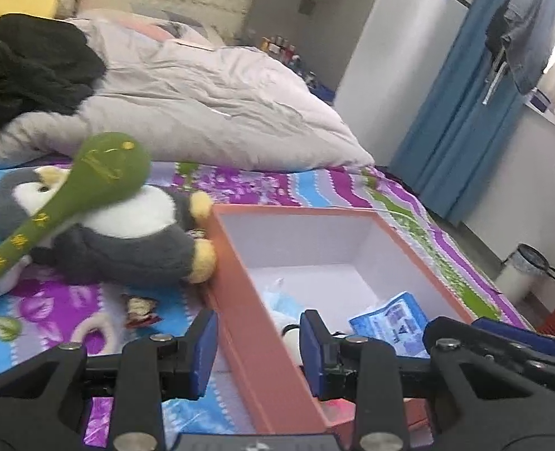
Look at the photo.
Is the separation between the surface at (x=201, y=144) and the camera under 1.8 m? yes
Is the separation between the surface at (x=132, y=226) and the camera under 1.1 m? yes
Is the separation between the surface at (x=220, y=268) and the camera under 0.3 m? no
